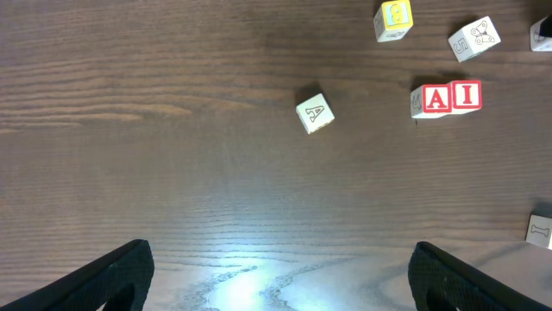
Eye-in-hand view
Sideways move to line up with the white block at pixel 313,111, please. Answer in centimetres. Right by 3.7 centimetres
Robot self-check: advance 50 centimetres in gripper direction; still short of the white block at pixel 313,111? No
